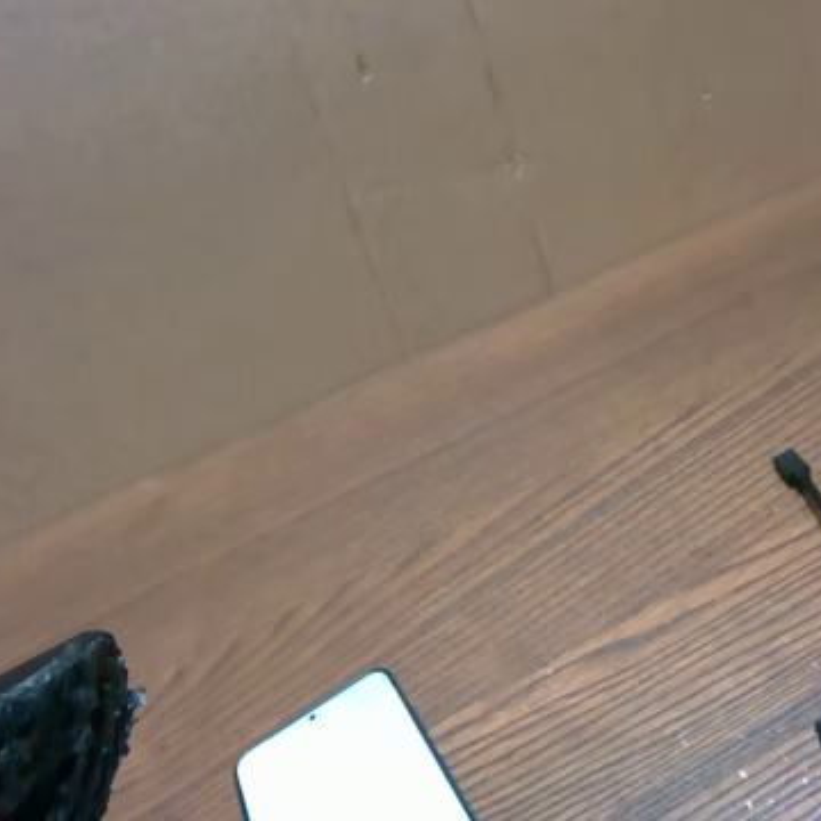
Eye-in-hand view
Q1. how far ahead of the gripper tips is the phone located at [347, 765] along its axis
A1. 13.0 centimeters

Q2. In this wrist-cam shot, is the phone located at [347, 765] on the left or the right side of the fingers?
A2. Left

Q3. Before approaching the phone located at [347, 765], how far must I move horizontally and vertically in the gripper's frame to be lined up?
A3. 5.8 centimeters left, then 18.2 centimeters down

